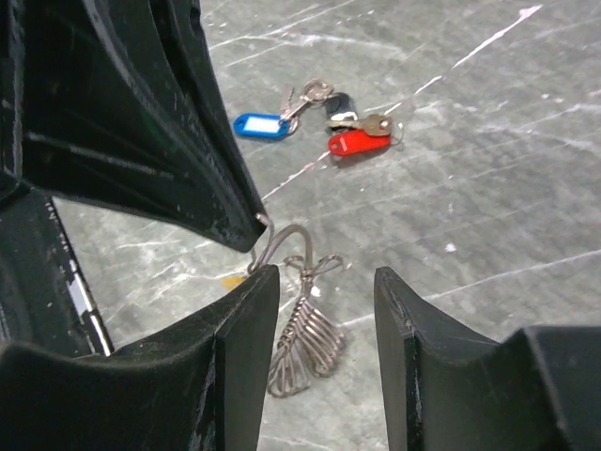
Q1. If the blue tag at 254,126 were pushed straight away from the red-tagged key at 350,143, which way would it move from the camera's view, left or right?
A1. left

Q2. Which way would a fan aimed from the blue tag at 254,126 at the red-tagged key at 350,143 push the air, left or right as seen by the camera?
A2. right

